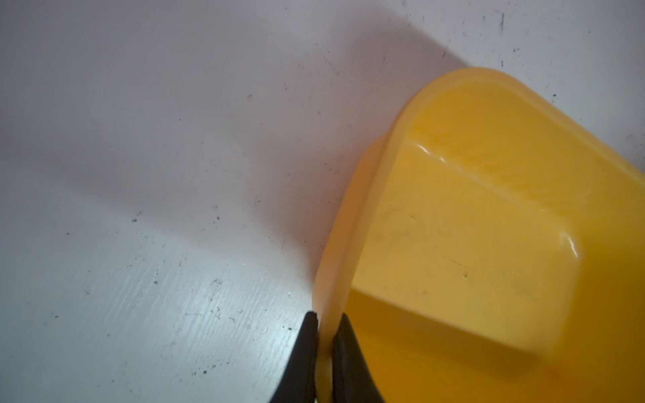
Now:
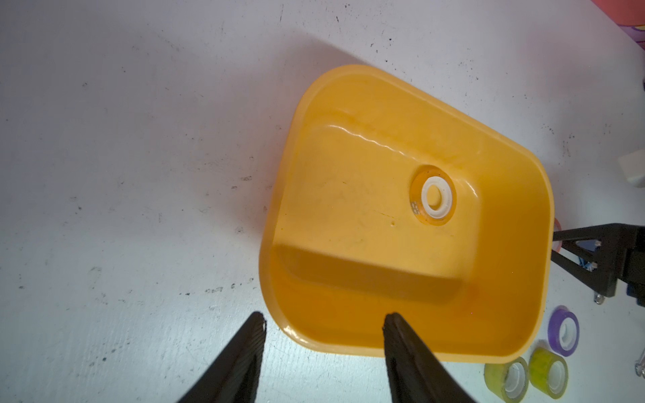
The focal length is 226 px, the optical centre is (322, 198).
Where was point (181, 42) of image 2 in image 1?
[343, 66]
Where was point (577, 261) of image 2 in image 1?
out of view
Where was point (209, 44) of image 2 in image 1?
[368, 73]
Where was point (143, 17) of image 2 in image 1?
[314, 36]
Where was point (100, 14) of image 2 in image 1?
[277, 28]
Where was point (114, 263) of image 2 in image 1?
[234, 279]
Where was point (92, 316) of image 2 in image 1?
[204, 327]
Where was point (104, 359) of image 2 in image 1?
[204, 371]
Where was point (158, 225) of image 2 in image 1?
[280, 252]
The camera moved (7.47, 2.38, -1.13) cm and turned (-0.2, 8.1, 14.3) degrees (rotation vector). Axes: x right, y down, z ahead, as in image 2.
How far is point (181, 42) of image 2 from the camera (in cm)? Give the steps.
Same point in image 1: (343, 66)
Lens distortion: small, but non-square pixels can throw off triangulation
Depth by eye ≈ 16.6 cm
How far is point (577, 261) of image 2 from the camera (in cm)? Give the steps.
Same point in image 1: out of view, so can't triangulate
Depth by eye ≈ 32.5 cm
